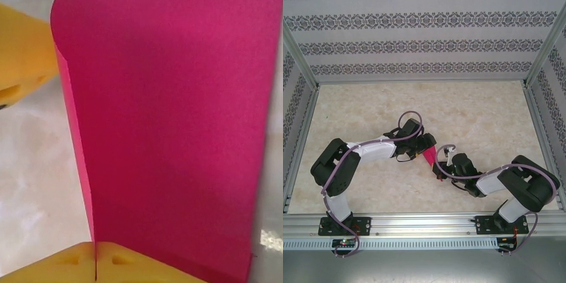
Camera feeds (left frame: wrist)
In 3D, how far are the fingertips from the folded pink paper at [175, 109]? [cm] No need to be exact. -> The fingertips are 6 cm from the folded pink paper at [175, 109].
